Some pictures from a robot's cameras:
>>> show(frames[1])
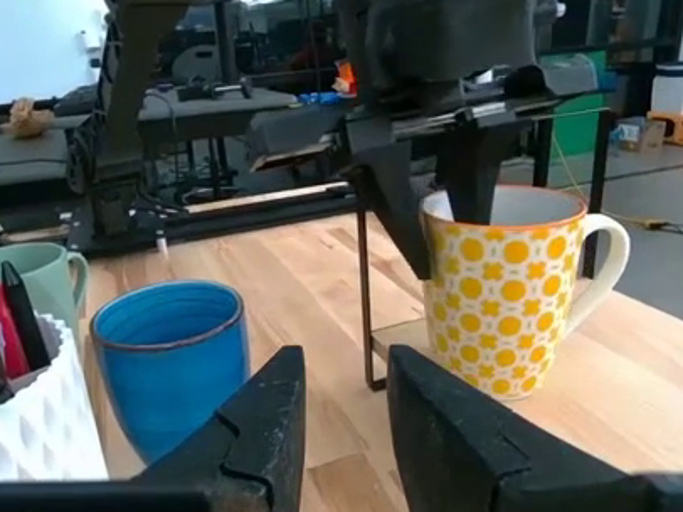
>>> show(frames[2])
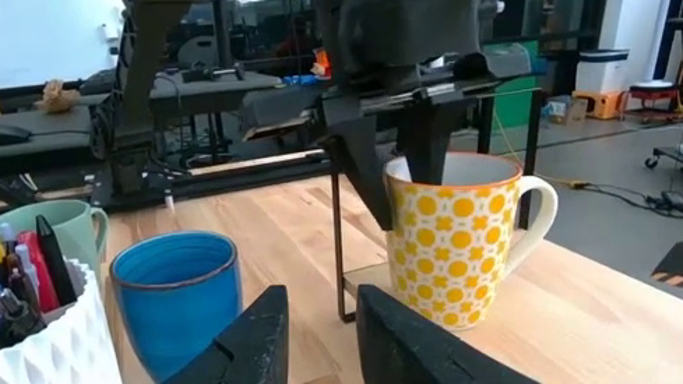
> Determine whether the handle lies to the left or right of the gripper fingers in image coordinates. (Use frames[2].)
Right
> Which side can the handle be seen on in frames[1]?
Right
